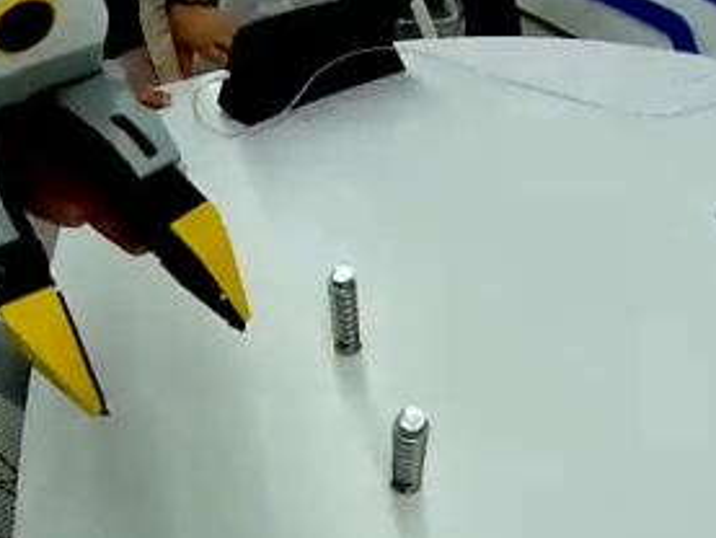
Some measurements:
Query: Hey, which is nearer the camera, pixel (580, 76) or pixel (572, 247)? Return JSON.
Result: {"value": "pixel (572, 247)"}
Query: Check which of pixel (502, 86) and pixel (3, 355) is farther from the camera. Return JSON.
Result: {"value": "pixel (502, 86)"}
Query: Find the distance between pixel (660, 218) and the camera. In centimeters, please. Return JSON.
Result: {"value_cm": 42.9}
